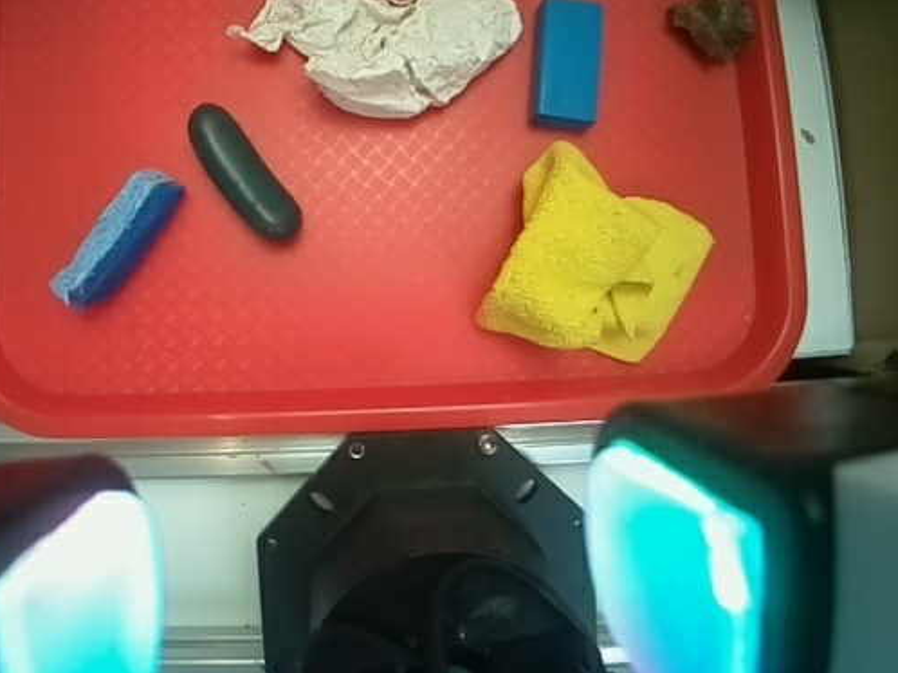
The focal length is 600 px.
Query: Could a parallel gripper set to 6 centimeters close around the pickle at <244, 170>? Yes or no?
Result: Yes.
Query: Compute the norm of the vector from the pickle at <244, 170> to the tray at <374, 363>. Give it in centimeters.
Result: 10.9 centimeters.
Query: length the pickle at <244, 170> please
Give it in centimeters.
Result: 7.8 centimeters.
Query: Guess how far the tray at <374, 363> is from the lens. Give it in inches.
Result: 11.2 inches.
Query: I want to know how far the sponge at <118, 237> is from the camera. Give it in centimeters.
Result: 26.0 centimeters.
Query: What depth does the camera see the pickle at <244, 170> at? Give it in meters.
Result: 0.273 meters.
